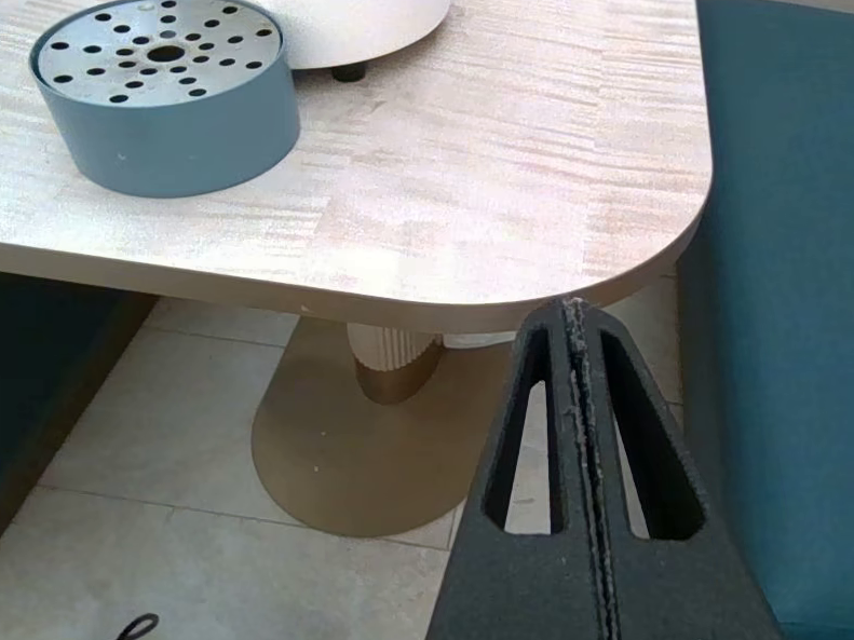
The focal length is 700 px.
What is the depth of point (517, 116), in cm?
46.9
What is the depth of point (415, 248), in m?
0.373
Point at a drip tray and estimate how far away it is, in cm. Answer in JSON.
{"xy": [163, 92], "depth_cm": 34.3}
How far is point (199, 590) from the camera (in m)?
0.870
